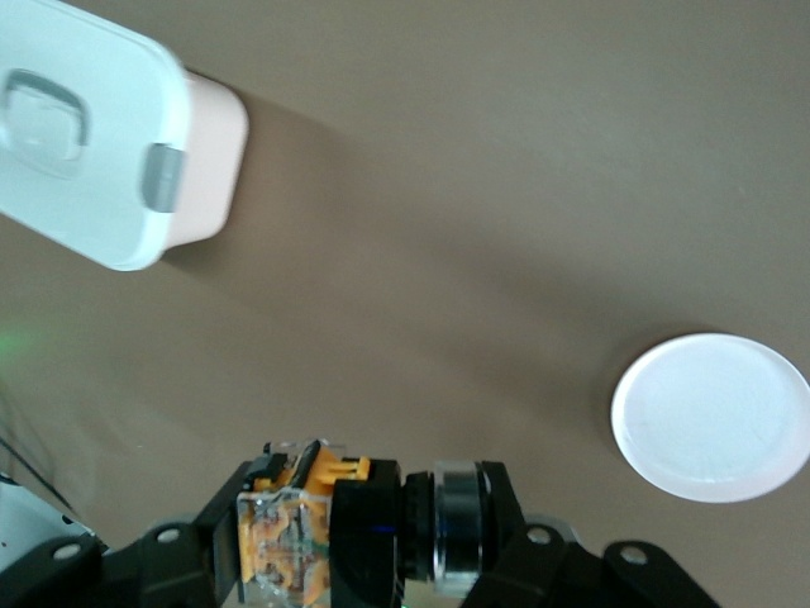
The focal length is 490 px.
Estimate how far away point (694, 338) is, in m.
0.493
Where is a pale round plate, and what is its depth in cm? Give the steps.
Location: (710, 414)
Opposite edges: (710, 333), (710, 502)
Size in pixels = 502 − 333 = 169 px
Physical size ≈ 18.3 cm
Depth = focal length × physical size ÷ size in pixels = 490 × 18.3 ÷ 169 = 53.1 cm
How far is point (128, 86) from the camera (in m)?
0.473
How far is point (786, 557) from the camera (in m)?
0.520
